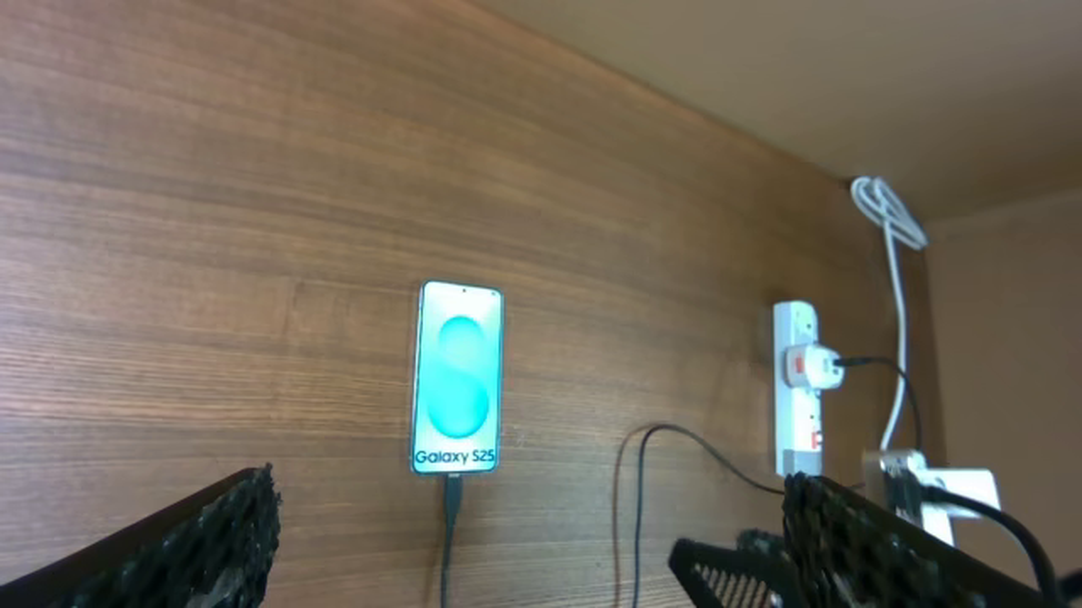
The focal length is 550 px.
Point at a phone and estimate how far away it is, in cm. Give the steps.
Location: (460, 320)
Endpoints: (454, 471), (461, 285)
Apparent size = sqrt((461 - 454)^2 + (471 - 285)^2) = 186 px
Physical size: about 14.4 cm
Distance from the camera = focal length * physical size / apparent size = 550 * 14.4 / 186 = 42.6 cm
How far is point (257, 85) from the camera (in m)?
0.390
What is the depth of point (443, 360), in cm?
42.3
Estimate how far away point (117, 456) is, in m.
0.315
